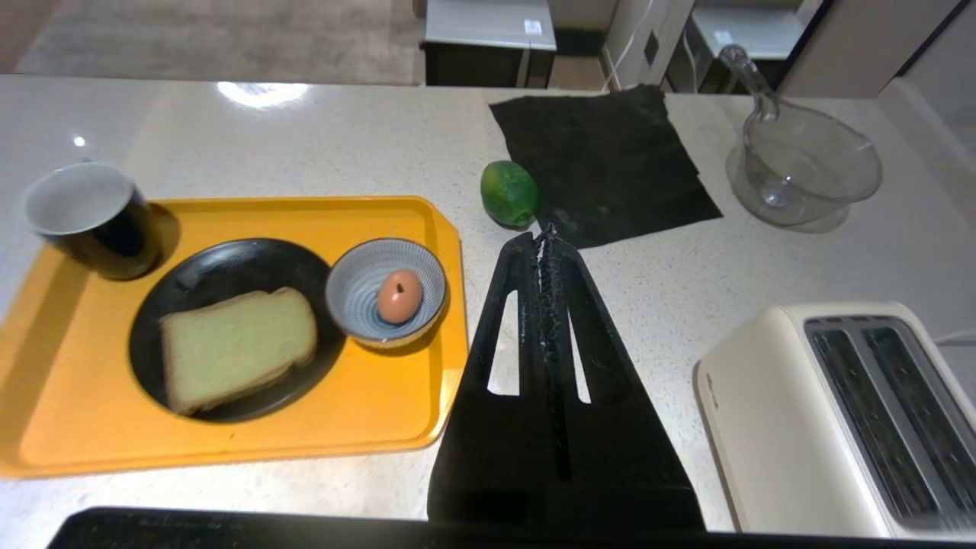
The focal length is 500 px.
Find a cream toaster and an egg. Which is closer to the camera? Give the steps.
Cream toaster: pixel (846, 412), depth ≈ 33.1 cm
Egg: pixel (399, 296), depth ≈ 48.1 cm
Compare the depths: 33.1 < 48.1
Closer to the camera: cream toaster
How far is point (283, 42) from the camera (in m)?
1.990
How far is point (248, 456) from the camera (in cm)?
42.2
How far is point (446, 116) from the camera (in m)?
0.707
